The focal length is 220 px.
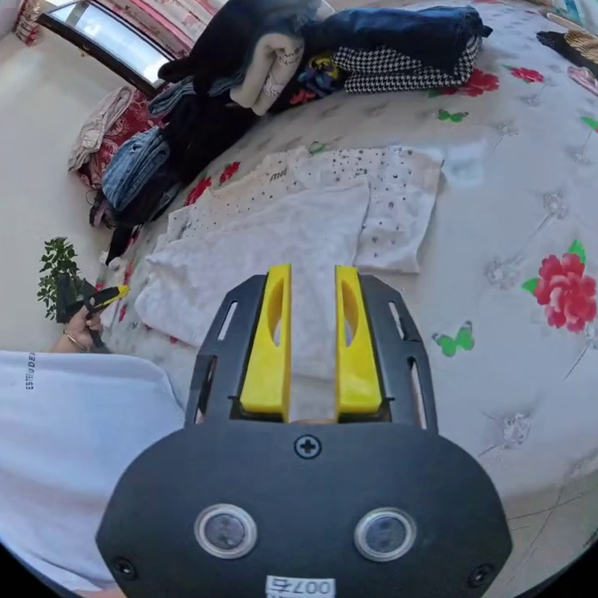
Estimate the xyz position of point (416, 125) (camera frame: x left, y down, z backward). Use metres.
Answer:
(-0.200, -0.283, -0.275)

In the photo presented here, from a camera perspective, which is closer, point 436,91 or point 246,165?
point 436,91

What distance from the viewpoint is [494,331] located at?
6.63 inches

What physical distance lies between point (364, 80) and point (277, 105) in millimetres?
300

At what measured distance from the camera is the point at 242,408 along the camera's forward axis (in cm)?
6.5

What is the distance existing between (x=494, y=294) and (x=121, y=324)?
3.273ft

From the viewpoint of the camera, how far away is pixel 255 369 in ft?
0.238

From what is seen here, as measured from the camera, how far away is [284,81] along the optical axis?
410 mm

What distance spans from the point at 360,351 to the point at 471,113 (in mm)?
434

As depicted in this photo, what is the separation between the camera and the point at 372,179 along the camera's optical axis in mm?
283

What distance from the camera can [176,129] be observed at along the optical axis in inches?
22.28

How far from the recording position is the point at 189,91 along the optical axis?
18.06 inches

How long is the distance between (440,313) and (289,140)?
50.0 cm

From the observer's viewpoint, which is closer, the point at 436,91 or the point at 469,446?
the point at 469,446

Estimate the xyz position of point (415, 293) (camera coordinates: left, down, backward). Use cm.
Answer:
(-12.4, -0.4, -22.4)

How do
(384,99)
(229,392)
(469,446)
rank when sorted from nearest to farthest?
(229,392) → (469,446) → (384,99)

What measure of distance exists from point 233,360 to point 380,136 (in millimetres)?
413

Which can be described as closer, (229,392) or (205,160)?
(229,392)

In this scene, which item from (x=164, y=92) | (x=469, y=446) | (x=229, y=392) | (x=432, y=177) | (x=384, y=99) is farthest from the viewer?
(x=164, y=92)

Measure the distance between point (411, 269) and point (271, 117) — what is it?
0.681m

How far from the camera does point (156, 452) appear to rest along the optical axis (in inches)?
1.78

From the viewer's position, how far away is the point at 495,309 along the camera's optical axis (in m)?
0.172

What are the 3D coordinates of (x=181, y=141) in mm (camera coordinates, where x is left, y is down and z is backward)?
(420, -537, -606)
